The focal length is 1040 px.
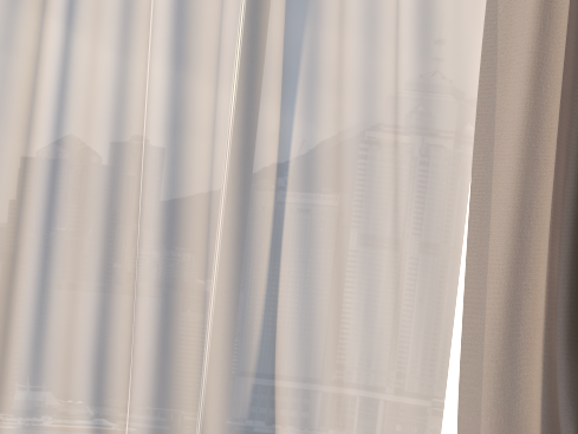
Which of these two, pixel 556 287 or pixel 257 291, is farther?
pixel 556 287

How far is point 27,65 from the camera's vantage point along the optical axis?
2.51 metres

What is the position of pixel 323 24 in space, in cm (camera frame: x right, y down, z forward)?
(9, -51, 275)

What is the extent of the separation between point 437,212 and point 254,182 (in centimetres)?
56

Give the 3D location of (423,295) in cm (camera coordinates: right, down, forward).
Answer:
(38, 22, 298)

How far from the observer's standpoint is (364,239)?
2.88 metres

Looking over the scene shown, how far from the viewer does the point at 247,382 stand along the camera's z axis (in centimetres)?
279

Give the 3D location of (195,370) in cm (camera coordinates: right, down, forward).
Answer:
(-24, 40, 272)

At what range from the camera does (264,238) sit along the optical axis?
2.74 metres

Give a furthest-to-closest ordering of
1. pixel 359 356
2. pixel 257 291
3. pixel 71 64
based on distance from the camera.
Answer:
pixel 359 356
pixel 257 291
pixel 71 64

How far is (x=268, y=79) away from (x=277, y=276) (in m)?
0.54

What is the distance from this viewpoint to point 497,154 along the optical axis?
2944 mm

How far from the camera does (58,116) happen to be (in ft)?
8.54

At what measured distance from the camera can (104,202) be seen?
8.67 feet

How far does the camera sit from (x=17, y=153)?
2.53 m

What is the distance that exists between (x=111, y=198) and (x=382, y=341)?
33.8 inches

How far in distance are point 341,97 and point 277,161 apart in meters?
0.26

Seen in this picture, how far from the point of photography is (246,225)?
276cm

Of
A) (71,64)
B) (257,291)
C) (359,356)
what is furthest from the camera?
(359,356)

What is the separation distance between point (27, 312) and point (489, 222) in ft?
4.25

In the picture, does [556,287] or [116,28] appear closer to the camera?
[116,28]

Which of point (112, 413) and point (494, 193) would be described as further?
point (494, 193)

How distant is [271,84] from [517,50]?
74 centimetres
